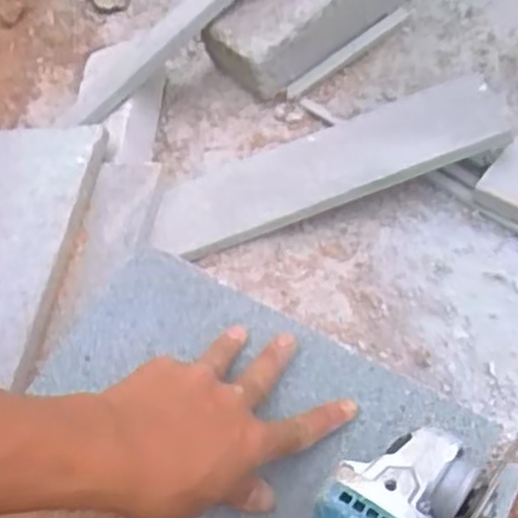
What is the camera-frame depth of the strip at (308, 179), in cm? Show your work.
Opposite edges: (151, 233), (502, 103)
Physical span across the line of sight ≈ 31.7 cm
Span in the image = √((502 − 151)² + (233 − 103)²) = 374 px
Focal length ≈ 760 px
Distance from the camera = focal length × physical span ÷ span in the image = 760 × 31.7 ÷ 374 = 64.4 cm
